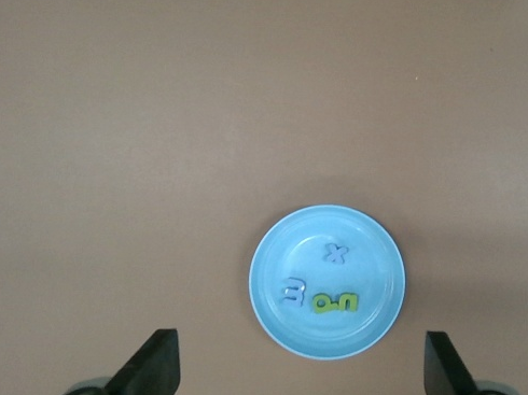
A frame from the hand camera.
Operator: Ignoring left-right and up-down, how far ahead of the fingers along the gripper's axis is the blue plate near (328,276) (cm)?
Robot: 38.6
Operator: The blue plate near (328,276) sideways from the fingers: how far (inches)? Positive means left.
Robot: -0.4
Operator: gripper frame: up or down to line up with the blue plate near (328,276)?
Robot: down
